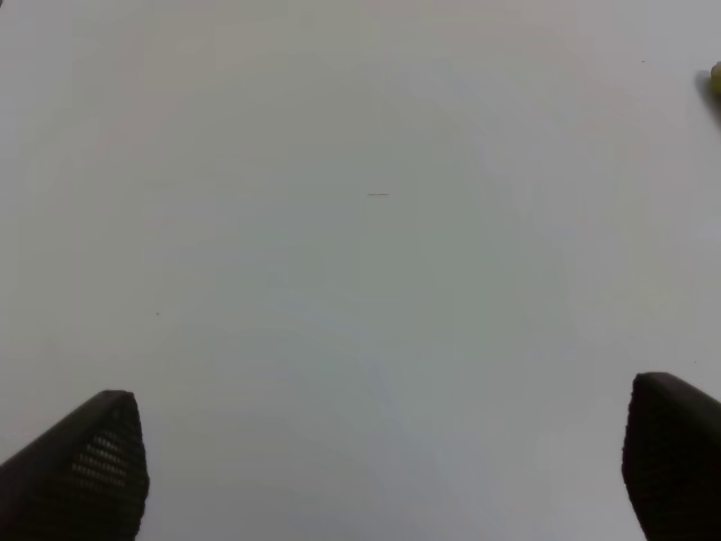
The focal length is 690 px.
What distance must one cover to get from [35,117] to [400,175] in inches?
9.81

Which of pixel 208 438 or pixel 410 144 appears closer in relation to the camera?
pixel 208 438

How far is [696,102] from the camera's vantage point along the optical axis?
20.37 inches

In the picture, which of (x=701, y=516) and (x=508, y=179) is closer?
(x=701, y=516)

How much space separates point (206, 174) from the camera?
45.2 cm

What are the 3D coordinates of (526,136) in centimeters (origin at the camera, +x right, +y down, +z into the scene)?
(11.5, -9.6, 48.8)

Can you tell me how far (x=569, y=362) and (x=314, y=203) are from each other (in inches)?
7.27

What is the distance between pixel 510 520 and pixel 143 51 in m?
0.406

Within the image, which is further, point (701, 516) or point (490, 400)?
point (490, 400)

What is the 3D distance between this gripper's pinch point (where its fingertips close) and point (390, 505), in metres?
0.243

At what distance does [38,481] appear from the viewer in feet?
0.288

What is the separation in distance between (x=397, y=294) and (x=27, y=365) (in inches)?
8.19

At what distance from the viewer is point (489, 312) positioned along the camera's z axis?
1.343 ft

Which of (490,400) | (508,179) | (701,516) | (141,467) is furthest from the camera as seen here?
(508,179)

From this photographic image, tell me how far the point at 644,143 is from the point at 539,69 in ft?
0.322

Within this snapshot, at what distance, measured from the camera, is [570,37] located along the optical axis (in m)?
0.549

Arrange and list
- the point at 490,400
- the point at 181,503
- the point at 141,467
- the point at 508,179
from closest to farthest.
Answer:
the point at 141,467 < the point at 181,503 < the point at 490,400 < the point at 508,179

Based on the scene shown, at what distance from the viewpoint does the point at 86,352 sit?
38.0 centimetres

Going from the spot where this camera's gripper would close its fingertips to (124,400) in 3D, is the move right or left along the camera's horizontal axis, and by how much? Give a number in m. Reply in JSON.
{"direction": "left", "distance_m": 0.043}

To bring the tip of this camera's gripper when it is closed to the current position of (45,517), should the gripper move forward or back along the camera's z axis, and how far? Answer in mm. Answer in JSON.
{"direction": "back", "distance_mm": 33}

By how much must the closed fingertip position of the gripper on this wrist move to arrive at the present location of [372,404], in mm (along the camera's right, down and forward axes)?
(1, 44, 254)

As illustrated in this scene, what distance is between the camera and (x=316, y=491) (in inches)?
13.68

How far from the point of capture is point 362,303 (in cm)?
40.8

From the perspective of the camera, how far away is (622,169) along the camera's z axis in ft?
1.565

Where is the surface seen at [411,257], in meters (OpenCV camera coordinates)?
(0.030, -0.009, 0.428)

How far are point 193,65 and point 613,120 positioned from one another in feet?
1.011

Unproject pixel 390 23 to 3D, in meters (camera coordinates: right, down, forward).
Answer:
(0.021, -0.197, 0.547)
